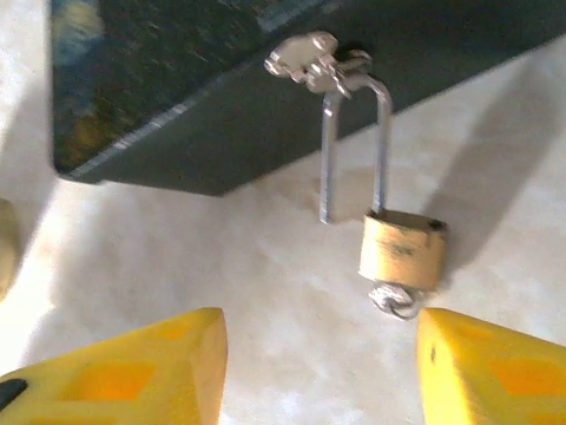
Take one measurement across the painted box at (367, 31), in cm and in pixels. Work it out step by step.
Actual size ≈ 21.2 cm
Endpoints: (52, 31), (564, 31)
Size in pixels = 564 − 52 = 512 px
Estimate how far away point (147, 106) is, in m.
0.16
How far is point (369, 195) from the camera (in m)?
0.20
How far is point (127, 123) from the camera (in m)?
0.16
